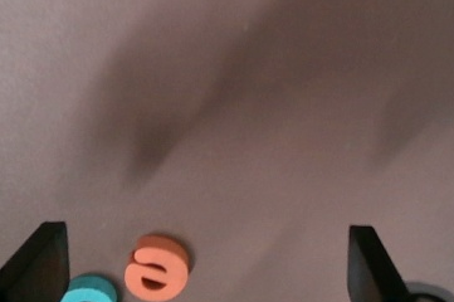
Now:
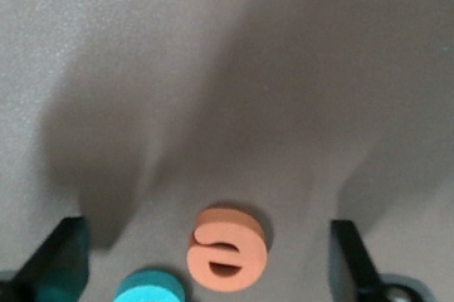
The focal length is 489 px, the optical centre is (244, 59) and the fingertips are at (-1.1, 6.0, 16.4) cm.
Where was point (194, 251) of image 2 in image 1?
[131, 267]
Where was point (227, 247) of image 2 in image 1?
[157, 267]
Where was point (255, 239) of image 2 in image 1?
[180, 264]
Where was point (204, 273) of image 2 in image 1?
[136, 285]
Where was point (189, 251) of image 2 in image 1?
[127, 266]
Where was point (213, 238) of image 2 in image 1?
[148, 259]
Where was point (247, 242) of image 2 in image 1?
[173, 265]
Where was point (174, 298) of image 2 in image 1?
[108, 301]
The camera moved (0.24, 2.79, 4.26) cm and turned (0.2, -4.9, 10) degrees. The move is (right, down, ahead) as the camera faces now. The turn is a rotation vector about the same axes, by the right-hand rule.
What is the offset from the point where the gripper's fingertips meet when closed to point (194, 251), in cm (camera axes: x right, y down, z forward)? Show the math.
In image 1: (131, 267)
Lens distortion: small
Without the rotation = (131, 267) rotated by (-0.2, 4.9, -10) degrees = (211, 279)
Parallax in y = 279 − 251 = 28 px
Pixels from centre = 279 − 59 = 220 px
Depth = (focal length × move down − pixels from centre × move ahead) / parallax = (489 × 2.79 − 220 × 4.26) / 28 = (1364.31 − 937.2) / 28 = 427.11 / 28 = 15.3 cm
Right of the camera = (x − centre x) × depth / focal length = (194 − 244) × 15.3 / 489 = -1.6 cm
Down from the camera = (y − centre y) × depth / focal length = (251 − 59) × 15.3 / 489 = 6.0 cm
From the fingertips = (right, down, depth) − fingertips = (-1.6, 6.0, 15.3) − (-1.1, 6.0, 16.4) = (-0.5, 0.0, -1.1) cm
Between the fingers? yes
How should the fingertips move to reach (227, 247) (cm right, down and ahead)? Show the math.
In image 1: (157, 267)
Lens distortion: small
Without the rotation = (157, 267) rotated by (-0.2, 4.9, -10) degrees = (236, 276)
Parallax in y = 276 − 247 = 29 px
Pixels from centre = 276 − 59 = 217 px
Depth = (focal length × move down − pixels from centre × move ahead) / parallax = (489 × 2.79 − 217 × 4.26) / 29 = (1364.31 − 924.42) / 29 = 439.89 / 29 = 15.2 cm
Right of the camera = (x − centre x) × depth / focal length = (227 − 244) × 15.2 / 489 = -0.5 cm
Down from the camera = (y − centre y) × depth / focal length = (247 − 59) × 15.2 / 489 = 5.8 cm
From the fingertips = (right, down, depth) − fingertips = (-0.5, 5.8, 15.2) − (-1.1, 6.0, 16.4) = (0.6, -0.2, -1.2) cm
Between the fingers? yes
